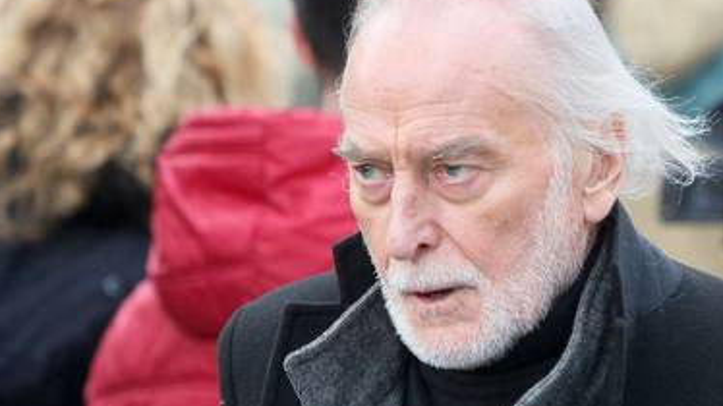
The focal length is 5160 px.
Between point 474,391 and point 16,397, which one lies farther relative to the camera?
point 16,397

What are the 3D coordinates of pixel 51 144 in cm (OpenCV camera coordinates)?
(-49, -9, 823)

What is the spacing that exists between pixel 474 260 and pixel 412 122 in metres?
0.16

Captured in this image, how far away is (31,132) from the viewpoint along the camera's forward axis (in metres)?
8.28

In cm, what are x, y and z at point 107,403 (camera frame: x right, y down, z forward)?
(-38, 30, 769)

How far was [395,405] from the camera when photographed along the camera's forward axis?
5.86 m

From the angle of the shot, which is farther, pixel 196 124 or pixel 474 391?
pixel 196 124

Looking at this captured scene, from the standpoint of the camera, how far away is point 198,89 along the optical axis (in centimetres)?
829

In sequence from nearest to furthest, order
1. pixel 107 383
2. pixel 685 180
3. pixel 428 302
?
pixel 428 302, pixel 685 180, pixel 107 383

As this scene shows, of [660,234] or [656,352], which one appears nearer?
[656,352]

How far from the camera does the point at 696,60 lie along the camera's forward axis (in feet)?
33.5

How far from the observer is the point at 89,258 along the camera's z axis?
27.3 feet

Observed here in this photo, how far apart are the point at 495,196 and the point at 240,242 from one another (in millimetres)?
1827

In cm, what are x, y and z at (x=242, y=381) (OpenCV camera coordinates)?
(-14, 21, 613)

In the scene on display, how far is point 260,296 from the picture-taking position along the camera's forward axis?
6817 millimetres

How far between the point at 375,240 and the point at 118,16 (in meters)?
2.92

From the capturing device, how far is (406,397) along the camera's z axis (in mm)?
5877

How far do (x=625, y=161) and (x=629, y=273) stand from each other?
0.15 meters

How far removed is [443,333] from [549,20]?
13.8 inches

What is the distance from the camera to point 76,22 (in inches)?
332

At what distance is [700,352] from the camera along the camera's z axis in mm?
5550

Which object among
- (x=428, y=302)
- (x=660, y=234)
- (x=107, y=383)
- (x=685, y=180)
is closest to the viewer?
(x=428, y=302)

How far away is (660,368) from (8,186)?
2841mm
